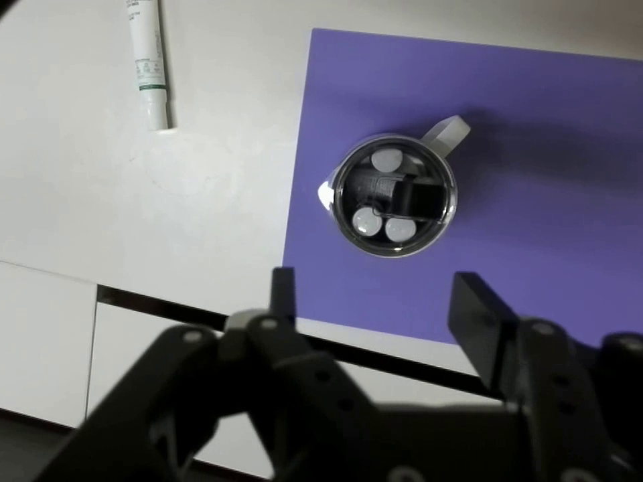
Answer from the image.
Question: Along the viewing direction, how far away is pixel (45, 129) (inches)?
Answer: 17.7 inches

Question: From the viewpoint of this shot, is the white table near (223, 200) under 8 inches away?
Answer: no

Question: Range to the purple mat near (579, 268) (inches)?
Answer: 17.4 inches

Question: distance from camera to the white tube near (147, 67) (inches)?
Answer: 16.1 inches

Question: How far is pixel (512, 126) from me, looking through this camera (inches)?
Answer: 16.4 inches

